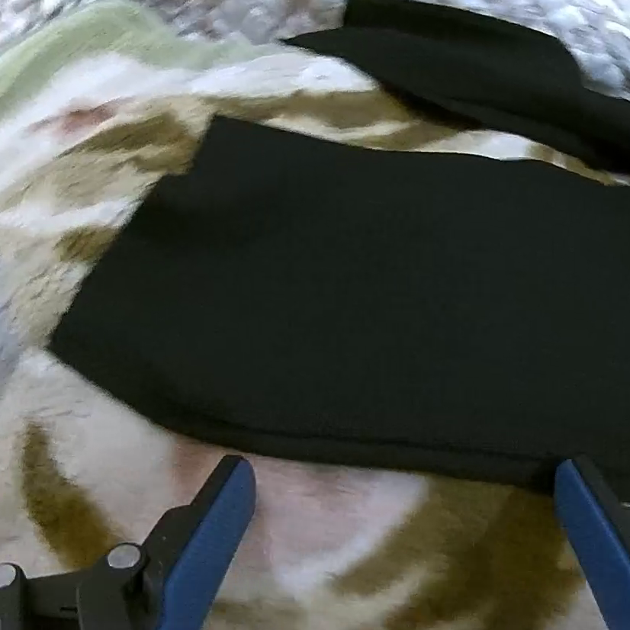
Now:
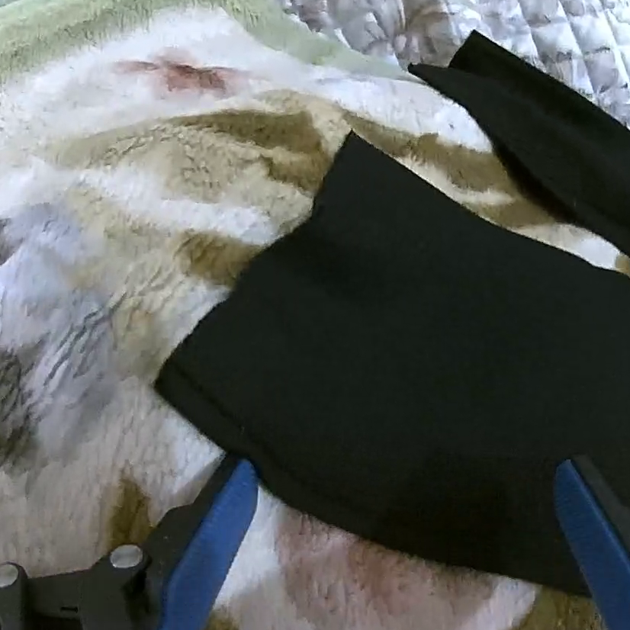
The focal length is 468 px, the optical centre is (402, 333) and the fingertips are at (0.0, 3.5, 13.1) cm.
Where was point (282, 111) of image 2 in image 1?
[145, 117]
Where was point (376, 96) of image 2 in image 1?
[238, 76]
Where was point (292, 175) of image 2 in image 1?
[160, 164]
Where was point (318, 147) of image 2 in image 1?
[184, 135]
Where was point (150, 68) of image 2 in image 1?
[51, 122]
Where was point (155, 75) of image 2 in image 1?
[54, 126]
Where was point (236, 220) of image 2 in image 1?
[106, 212]
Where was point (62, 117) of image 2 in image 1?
out of view
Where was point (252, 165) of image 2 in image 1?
[123, 167]
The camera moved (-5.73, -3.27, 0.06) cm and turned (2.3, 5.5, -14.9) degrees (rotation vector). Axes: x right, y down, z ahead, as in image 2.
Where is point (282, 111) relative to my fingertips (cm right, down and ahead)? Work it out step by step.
Match in image 1: (145, 117)
Lens distortion: too large to triangulate
Depth ≈ 16.9 cm
Right of the camera ≈ -4.8 cm
Down from the camera ≈ -8.9 cm
Offset = (right, down, depth) - fingertips = (-4.8, -8.9, 16.9) - (0.0, 3.5, 13.1) = (-4.8, -12.4, 3.8) cm
Would the fingertips close on that exact spot? no
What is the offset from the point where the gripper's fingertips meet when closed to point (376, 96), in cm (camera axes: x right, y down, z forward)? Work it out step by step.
Match in image 1: (238, 76)
Lens distortion: too large to triangulate
Depth ≈ 21.0 cm
Right of the camera ≈ -1.3 cm
Down from the camera ≈ -11.7 cm
Offset = (right, down, depth) - fingertips = (-1.3, -11.7, 21.0) - (0.0, 3.5, 13.1) = (-1.3, -15.2, 7.9) cm
Would the fingertips close on that exact spot? no
